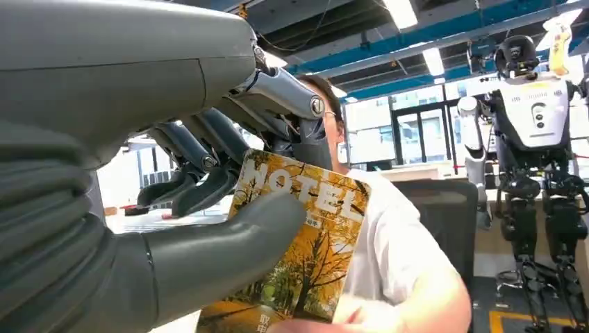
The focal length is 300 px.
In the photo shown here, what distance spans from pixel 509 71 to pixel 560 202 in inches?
28.36

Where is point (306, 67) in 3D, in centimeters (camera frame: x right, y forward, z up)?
(11.1, 446.1, 150.8)

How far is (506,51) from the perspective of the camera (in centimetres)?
154.7

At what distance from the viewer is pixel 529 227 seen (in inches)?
62.35

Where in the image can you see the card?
[305,249]

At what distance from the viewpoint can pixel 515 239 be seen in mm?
1621

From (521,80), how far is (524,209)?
67.1 cm

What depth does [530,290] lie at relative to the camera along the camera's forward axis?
1603 mm

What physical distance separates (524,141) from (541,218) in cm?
48.3

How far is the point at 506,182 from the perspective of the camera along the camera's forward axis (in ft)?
5.228

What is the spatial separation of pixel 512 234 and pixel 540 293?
1.115 ft

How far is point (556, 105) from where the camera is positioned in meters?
1.382

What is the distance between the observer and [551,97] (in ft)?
4.544

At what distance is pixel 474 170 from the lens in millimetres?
1572

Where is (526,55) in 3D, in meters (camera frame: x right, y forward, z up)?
(1.154, 1.494, 0.571)
